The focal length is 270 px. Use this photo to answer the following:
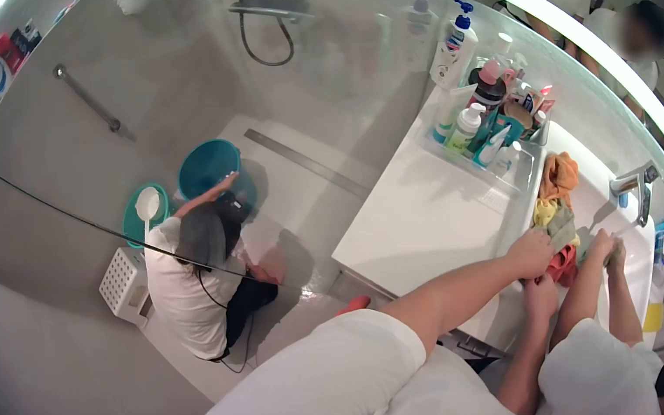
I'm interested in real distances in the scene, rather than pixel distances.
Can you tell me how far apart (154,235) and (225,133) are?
1131mm

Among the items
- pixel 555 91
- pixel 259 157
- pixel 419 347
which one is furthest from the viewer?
pixel 259 157

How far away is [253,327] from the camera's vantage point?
119.6cm

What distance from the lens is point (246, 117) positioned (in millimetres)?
1689

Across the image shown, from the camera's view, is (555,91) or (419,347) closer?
(419,347)

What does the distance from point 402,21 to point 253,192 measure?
1204 millimetres

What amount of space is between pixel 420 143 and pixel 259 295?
0.86 metres

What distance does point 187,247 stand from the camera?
58.0 centimetres

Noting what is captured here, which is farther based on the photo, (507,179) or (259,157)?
(259,157)

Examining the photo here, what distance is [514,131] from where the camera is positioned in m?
0.45

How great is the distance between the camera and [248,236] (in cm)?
143.3

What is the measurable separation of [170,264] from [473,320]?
84.0 centimetres

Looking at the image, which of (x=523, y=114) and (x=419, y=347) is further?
(x=523, y=114)

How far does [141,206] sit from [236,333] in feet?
2.83

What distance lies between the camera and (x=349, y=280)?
1.25m

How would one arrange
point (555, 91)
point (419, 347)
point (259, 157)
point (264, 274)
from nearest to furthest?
point (419, 347), point (555, 91), point (264, 274), point (259, 157)

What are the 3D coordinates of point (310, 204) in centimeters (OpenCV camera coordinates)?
(-11.6, -1.6, 144.3)

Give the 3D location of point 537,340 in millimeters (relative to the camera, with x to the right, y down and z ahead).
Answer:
(339, 221, 306)

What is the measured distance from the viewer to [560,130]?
1.553ft

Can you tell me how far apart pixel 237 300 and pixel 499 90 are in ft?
3.49

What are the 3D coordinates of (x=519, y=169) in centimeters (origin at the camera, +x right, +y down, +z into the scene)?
(46.4, -9.7, 54.2)

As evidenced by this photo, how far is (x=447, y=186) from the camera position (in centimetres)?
55.2

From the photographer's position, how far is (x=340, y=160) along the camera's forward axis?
1.52 meters
